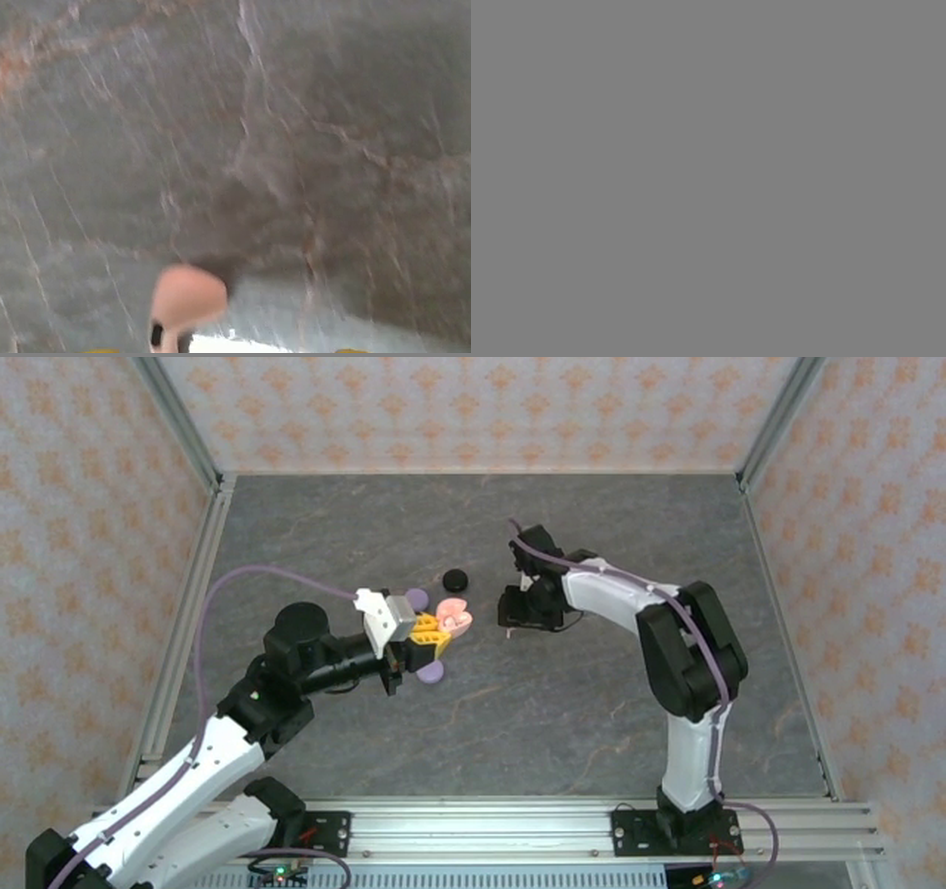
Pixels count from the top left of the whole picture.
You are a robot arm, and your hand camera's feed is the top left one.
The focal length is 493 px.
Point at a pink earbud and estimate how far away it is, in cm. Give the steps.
Location: (184, 310)
Opposite edges: (150, 351), (207, 271)
Span in pixels = √((207 - 150)² + (351 - 271)²) = 98 px
Real span ≈ 2.2 cm
Distance from the camera = focal length × real span / span in pixels = 493 × 2.2 / 98 = 11.1 cm
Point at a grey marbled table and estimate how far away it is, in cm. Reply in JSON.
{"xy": [409, 78], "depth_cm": 9.5}
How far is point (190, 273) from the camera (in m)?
0.108
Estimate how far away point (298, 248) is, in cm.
10.8
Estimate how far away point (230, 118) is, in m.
0.106
